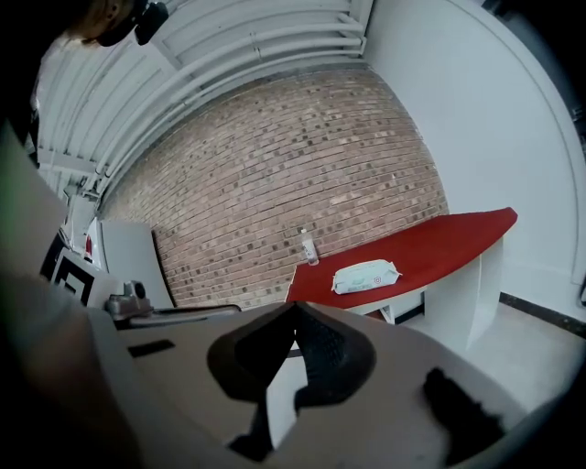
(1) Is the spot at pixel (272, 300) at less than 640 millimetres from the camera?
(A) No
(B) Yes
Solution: A
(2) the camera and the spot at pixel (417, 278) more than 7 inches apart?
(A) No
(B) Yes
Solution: B
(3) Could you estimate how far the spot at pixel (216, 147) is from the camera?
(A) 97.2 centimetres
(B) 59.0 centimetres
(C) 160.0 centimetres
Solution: A
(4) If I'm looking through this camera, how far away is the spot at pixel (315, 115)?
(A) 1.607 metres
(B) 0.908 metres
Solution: B
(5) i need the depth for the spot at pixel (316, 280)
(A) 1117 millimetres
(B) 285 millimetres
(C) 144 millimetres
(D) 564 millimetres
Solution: D
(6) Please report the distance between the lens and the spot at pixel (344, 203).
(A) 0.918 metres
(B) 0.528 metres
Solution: A
